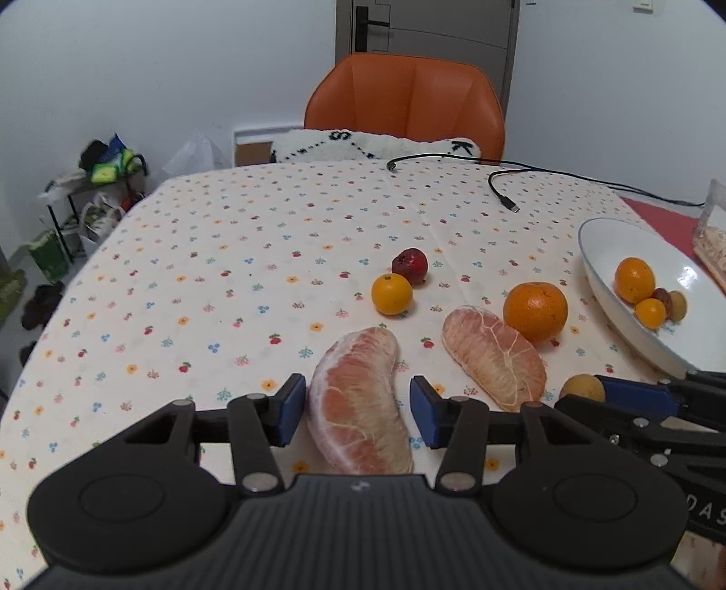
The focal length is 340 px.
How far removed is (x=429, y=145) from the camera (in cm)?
69.4

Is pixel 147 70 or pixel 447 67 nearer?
pixel 447 67

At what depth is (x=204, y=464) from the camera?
0.436ft

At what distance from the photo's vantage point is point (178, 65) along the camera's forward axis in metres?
1.117

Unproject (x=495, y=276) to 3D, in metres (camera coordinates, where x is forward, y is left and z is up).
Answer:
(0.245, -0.104, 0.021)

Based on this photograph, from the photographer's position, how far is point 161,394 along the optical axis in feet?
0.520

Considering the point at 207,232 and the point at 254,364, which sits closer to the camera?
the point at 254,364

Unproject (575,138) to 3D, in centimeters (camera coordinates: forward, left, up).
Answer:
(100.8, -84.0, 64.3)

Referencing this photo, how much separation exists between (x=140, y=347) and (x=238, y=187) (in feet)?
0.786

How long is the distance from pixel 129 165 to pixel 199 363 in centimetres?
164.1

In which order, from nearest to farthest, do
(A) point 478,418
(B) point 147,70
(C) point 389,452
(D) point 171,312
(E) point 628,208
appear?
(A) point 478,418 → (C) point 389,452 → (D) point 171,312 → (E) point 628,208 → (B) point 147,70

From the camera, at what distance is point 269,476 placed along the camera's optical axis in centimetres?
6.1

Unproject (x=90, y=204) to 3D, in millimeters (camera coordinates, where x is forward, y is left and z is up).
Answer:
(1215, 1326, 485)

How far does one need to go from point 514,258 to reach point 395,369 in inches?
6.31

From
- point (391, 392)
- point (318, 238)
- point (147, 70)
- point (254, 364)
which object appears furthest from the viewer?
point (147, 70)

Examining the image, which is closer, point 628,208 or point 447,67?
point 628,208

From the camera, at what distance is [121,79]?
42.12 inches

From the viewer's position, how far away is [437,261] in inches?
10.08

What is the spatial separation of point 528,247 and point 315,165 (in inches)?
11.06

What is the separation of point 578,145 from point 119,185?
2037 millimetres

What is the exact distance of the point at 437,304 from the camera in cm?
21.9

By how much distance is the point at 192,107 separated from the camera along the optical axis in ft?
4.198

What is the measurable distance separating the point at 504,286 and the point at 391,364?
4.80 inches
